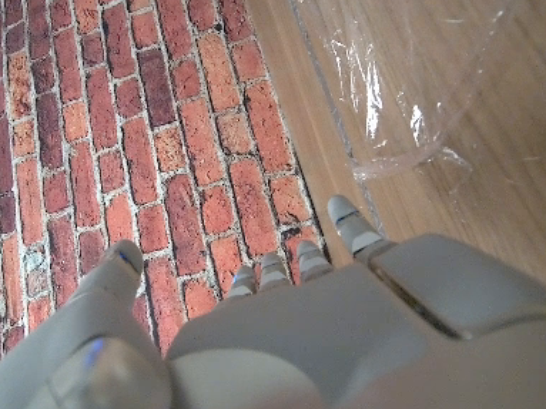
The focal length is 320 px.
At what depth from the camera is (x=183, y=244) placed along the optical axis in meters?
0.595

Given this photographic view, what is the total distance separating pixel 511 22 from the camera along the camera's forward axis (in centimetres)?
13.9

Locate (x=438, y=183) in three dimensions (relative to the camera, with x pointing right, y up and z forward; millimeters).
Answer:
(98, 12, 212)

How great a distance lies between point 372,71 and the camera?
25.2 cm

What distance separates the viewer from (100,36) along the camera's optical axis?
0.717 m

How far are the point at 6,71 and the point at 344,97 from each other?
867 millimetres

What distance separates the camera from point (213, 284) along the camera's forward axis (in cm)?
57.6

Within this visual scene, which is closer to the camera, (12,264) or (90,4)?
(12,264)

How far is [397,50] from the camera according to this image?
21.5 cm

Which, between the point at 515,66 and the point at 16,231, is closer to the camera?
the point at 515,66

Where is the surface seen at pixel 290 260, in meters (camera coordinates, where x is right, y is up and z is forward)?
(0.026, -0.093, 0.584)

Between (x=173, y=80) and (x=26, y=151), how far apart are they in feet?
1.238

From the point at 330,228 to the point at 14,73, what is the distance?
82.8 centimetres

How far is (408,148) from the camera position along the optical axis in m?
0.234

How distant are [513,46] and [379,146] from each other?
13.5cm

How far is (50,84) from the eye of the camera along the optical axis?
0.695 m

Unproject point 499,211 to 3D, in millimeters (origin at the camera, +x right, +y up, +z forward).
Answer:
(106, -3, 171)

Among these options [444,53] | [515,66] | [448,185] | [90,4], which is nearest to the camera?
[515,66]

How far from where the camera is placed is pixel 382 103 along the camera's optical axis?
25.1 cm

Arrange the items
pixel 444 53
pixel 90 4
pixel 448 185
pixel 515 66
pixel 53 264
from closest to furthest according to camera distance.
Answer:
pixel 515 66 < pixel 444 53 < pixel 448 185 < pixel 53 264 < pixel 90 4

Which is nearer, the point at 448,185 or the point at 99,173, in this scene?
the point at 448,185

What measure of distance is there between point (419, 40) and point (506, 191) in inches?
3.40

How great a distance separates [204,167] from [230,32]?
29.5cm
